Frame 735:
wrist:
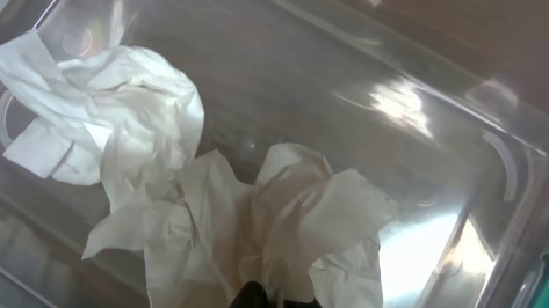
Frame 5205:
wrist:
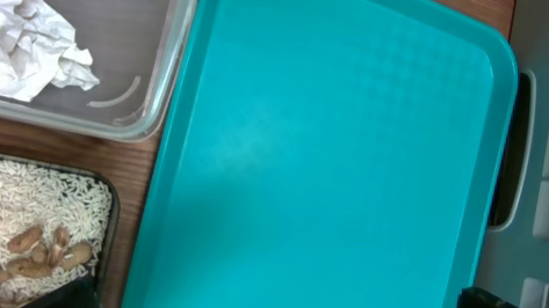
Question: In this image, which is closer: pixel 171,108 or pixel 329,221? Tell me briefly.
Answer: Should be pixel 171,108.

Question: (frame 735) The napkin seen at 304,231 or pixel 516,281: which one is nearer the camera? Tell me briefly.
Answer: The napkin seen at 304,231 sits closer.

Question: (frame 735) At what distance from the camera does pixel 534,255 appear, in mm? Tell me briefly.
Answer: Roughly 192 millimeters.

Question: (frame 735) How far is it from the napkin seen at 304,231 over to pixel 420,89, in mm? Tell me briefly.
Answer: 156 millimeters

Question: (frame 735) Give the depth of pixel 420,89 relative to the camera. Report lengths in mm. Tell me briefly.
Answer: The camera is 216 millimeters from pixel 420,89.

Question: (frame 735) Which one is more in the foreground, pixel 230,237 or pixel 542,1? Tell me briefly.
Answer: Should be pixel 230,237.

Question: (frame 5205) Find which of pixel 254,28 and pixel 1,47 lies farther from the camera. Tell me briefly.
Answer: It's pixel 254,28.

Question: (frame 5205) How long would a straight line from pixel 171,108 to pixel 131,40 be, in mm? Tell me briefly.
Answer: Around 57 millimeters.

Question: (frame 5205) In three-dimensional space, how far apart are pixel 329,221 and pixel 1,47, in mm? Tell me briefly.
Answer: Approximately 258 millimeters.

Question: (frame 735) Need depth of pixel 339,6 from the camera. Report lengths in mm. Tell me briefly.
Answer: Maybe 226 millimeters.

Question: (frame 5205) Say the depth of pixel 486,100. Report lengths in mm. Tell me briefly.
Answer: Depth: 365 millimeters.

